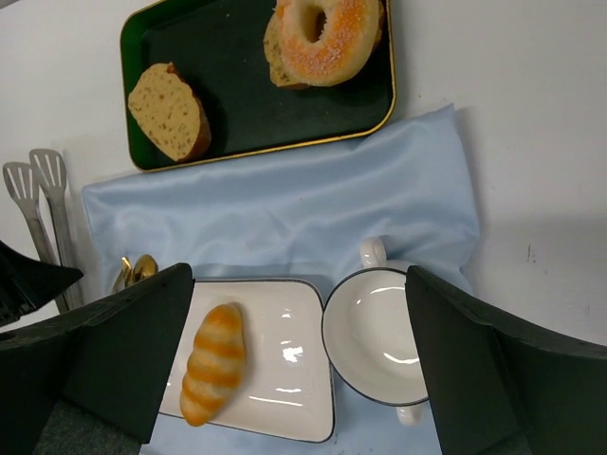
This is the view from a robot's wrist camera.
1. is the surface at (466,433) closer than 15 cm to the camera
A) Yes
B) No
A
